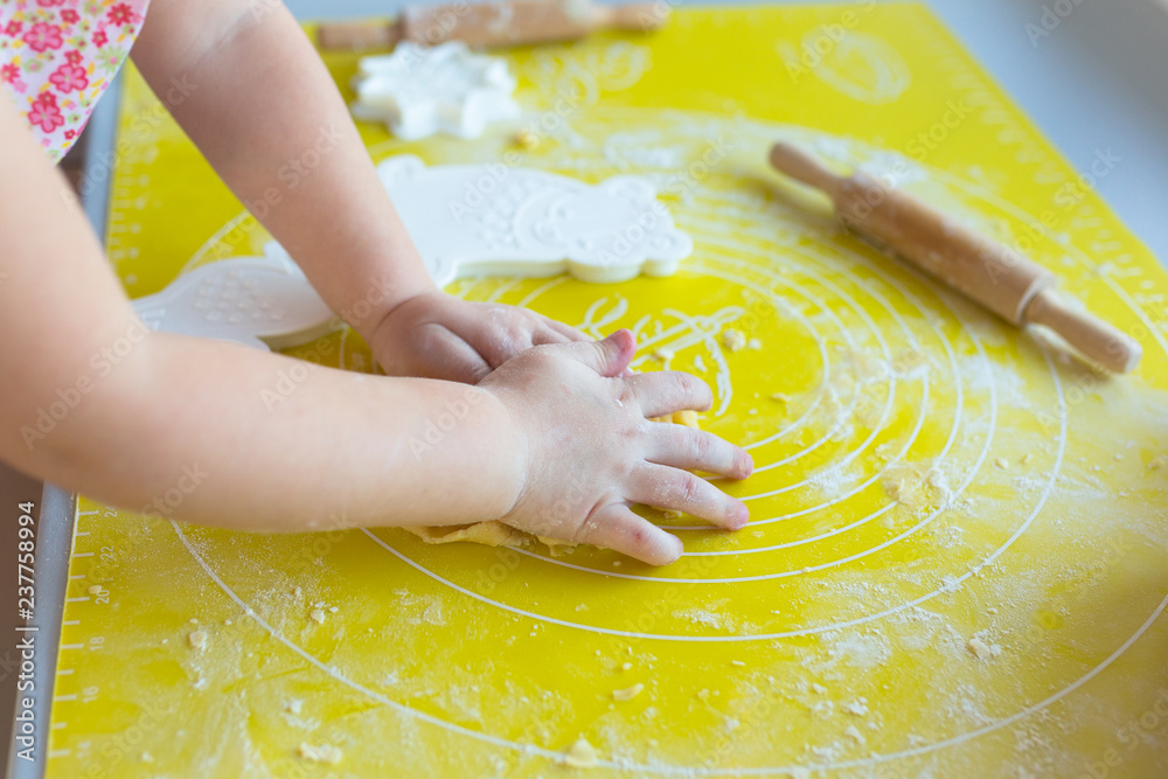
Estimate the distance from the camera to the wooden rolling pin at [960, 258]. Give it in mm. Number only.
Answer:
710
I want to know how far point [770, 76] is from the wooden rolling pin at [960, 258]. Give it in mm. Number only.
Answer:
239
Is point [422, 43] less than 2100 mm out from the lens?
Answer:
yes
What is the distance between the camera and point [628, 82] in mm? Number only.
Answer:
889
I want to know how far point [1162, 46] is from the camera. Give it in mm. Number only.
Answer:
946
